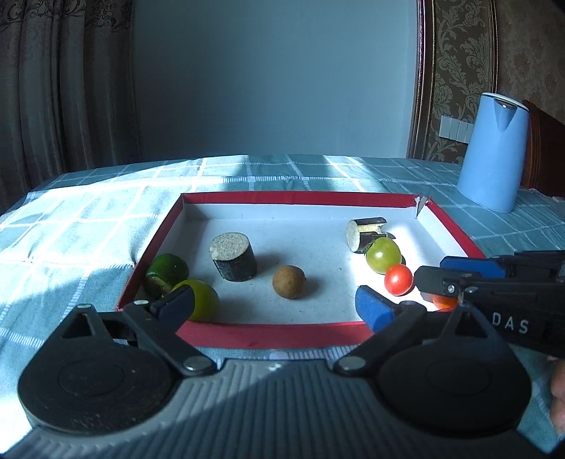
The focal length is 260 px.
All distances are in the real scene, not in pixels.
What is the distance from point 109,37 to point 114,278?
114.4cm

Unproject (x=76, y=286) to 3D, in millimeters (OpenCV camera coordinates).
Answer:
(-191, 60, 195)

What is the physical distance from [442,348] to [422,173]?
576mm

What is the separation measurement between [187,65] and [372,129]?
826 millimetres

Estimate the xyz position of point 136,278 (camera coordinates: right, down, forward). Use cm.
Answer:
(-10.5, 4.1, 17.8)

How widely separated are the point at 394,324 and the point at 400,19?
1.169 meters

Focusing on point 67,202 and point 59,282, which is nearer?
point 59,282

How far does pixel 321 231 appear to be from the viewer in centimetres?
29.3

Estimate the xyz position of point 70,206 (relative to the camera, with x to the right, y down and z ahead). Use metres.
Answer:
(-0.334, -0.028, 0.334)

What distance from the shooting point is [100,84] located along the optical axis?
795 mm

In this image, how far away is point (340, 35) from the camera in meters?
0.818

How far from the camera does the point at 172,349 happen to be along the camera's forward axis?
2.55 inches

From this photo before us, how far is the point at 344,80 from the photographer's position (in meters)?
0.910

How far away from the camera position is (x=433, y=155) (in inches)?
35.23

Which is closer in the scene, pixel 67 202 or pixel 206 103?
pixel 67 202

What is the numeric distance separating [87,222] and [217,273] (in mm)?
224

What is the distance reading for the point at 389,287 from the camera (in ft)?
0.674

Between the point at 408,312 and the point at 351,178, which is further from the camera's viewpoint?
the point at 351,178

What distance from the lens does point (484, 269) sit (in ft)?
0.467

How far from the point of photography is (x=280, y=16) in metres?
0.806

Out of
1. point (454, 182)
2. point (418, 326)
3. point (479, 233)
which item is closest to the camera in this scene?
point (418, 326)

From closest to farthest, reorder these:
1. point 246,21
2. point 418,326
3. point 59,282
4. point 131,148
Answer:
point 418,326, point 59,282, point 246,21, point 131,148

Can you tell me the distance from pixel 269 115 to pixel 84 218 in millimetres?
873
